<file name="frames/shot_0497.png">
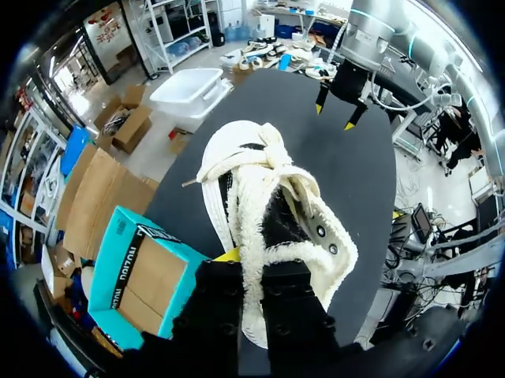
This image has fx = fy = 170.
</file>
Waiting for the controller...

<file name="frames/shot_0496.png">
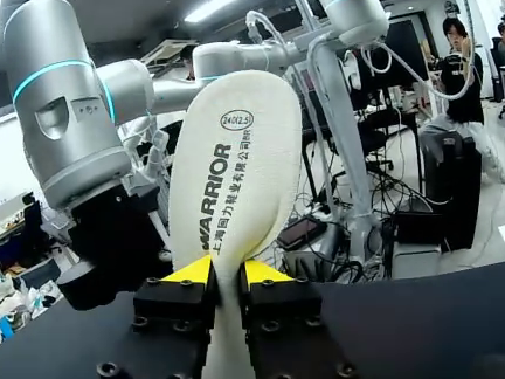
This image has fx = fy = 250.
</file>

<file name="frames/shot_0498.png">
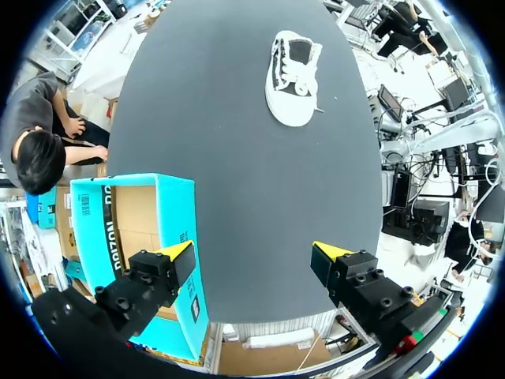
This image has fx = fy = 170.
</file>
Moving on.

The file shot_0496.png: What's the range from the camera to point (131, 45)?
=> Maybe 166.2 in.
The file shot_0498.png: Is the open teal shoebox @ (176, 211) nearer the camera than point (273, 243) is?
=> yes
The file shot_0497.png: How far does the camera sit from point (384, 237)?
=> 13.8 in, roughly.
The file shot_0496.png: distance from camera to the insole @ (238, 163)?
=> That's 5.2 in.
